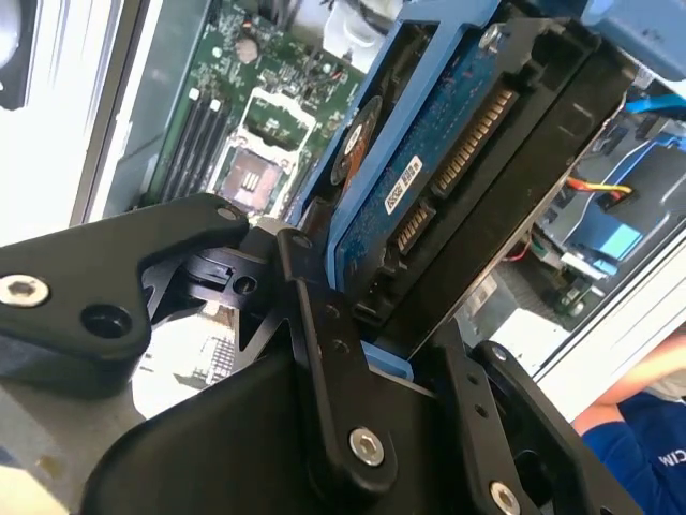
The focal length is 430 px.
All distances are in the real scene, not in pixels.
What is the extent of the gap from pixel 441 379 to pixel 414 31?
0.371 feet

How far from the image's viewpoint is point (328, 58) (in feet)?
1.304

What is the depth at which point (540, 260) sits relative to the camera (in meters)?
0.405

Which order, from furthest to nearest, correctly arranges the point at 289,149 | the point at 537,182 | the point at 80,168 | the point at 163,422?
the point at 289,149
the point at 80,168
the point at 537,182
the point at 163,422

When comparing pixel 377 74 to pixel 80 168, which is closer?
pixel 377 74

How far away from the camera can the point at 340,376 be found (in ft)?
0.251

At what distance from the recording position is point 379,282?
0.347ft

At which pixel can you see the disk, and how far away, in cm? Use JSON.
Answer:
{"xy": [450, 161], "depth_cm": 9.4}

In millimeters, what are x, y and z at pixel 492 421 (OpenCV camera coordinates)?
(32, 35, 88)

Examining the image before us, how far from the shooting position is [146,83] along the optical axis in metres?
0.290

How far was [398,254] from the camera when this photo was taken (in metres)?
0.104

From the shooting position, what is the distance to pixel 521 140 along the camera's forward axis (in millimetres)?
85

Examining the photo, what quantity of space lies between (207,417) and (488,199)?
0.227 feet

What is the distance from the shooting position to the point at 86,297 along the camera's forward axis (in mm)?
68

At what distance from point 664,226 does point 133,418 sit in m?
0.402

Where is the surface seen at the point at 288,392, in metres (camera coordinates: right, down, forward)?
(-0.010, 0.025, 0.078)

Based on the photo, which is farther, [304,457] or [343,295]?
[343,295]

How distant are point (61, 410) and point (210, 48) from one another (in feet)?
1.326
